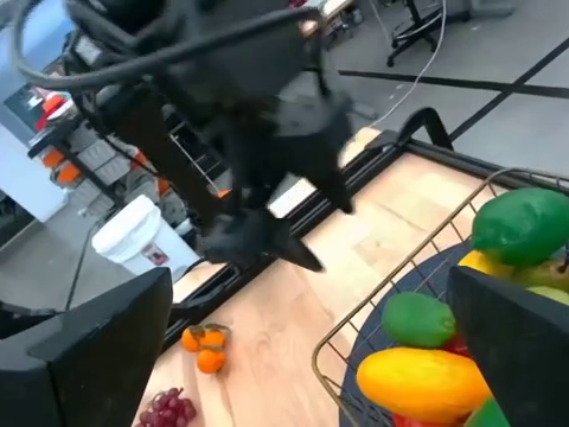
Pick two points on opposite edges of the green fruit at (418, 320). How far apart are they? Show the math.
Actual size ≈ 4.5 cm
Edge pixels: (415, 347), (422, 294)
Size in pixels = √((422 − 415)² + (347 − 294)²) = 53 px
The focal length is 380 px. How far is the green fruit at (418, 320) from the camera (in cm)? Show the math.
Depth = focal length × actual size / size in pixels = 380 × 4.5 / 53 = 32.3 cm
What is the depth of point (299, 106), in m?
0.27
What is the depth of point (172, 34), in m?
0.22
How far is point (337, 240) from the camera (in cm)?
66.0
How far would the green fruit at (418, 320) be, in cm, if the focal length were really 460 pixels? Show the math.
Depth = focal length × actual size / size in pixels = 460 × 4.5 / 53 = 39.1 cm
